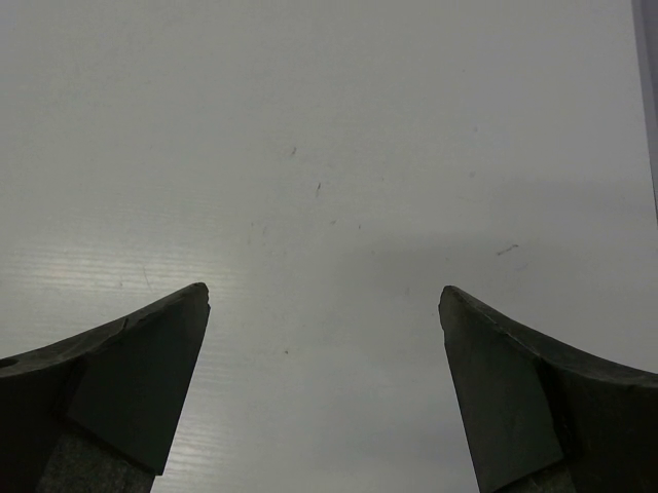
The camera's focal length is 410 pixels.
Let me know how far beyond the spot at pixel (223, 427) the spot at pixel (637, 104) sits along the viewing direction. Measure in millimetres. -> 65 mm
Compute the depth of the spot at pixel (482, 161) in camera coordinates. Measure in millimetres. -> 318 mm
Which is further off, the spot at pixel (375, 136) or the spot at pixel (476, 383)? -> The spot at pixel (375, 136)
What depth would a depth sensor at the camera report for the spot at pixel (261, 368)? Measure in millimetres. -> 278 mm
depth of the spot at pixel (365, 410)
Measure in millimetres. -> 274 mm
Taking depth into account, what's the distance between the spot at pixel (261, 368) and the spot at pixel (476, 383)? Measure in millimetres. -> 197 mm
